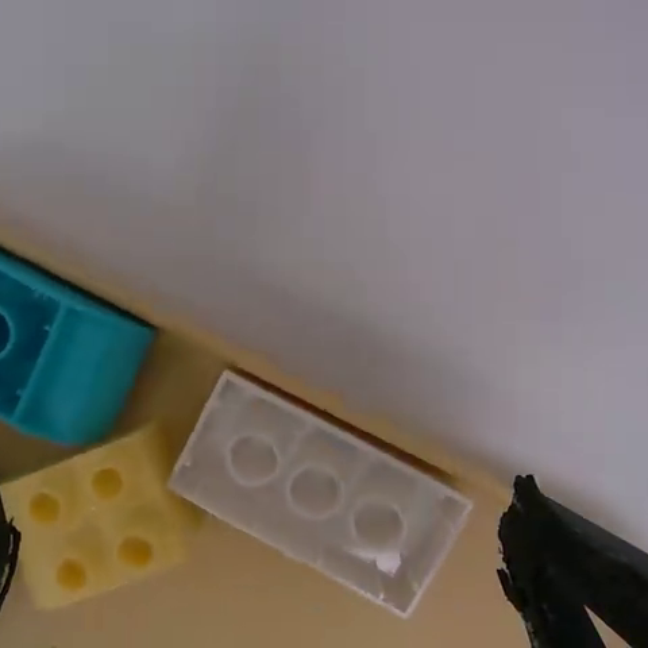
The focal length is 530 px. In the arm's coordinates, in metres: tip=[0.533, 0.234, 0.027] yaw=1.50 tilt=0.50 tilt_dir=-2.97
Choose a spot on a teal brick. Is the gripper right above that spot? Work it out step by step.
Teal brick: pixel (15, 339)
Going straight down, the gripper lands at: (268, 478)
Offset right in the picture ≈ -0.055 m
Offset up in the picture ≈ 0.033 m
Picture right, in the arm's axes = (cos(yaw), sin(yaw)) = (cos(1.50), sin(1.50)) = (0.071, 0.997)
Picture up, in the arm's axes = (-sin(yaw), cos(yaw)) = (-0.997, 0.071)
Move = offset right · picture right + offset up · picture up = -0.055 · (0.071, 0.997) + 0.033 · (-0.997, 0.071) = (-0.037, -0.052) m
Target = tip + move = (0.533, 0.234) + (-0.037, -0.052) = (0.496, 0.182) m
Length of the move = √((-0.037)² + (-0.052)²) = 0.064 m
Lined up (within 0.02 m)? 0.064 ≥ 0.02, so no
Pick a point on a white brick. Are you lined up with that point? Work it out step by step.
White brick: pixel (319, 490)
Going straight down, the gripper lands at: (268, 478)
Offset right in the picture ≈ 0.012 m
Offset up in the picture ≈ -0.002 m
Picture right, in the arm's axes = (cos(yaw), sin(yaw)) = (cos(1.50), sin(1.50)) = (0.071, 0.997)
Picture up, in the arm's axes = (-sin(yaw), cos(yaw)) = (-0.997, 0.071)
Move = offset right · picture right + offset up · picture up = 0.012 · (0.071, 0.997) + (-0.002) · (-0.997, 0.071) = (0.003, 0.012) m
Target = tip + move = (0.533, 0.234) + (0.003, 0.012) = (0.536, 0.246) m
Length of the move = √(0.003² + 0.012²) = 0.012 m
Lined up (within 0.02 m)? 0.012 < 0.02, so yes
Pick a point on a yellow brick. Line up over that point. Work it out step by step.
Yellow brick: pixel (91, 516)
Going straight down, the gripper lands at: (268, 478)
Offset right in the picture ≈ -0.040 m
Offset up in the picture ≈ -0.007 m
Picture right, in the arm's axes = (cos(yaw), sin(yaw)) = (cos(1.50), sin(1.50)) = (0.071, 0.997)
Picture up, in the arm's axes = (-sin(yaw), cos(yaw)) = (-0.997, 0.071)
Move = offset right · picture right + offset up · picture up = -0.040 · (0.071, 0.997) + (-0.007) · (-0.997, 0.071) = (0.004, -0.040) m
Target = tip + move = (0.533, 0.234) + (0.004, -0.040) = (0.537, 0.194) m
Length of the move = √(0.004² + (-0.040)²) = 0.040 m
Lined up before moving (within 0.02 m)? 0.040 ≥ 0.02, so no
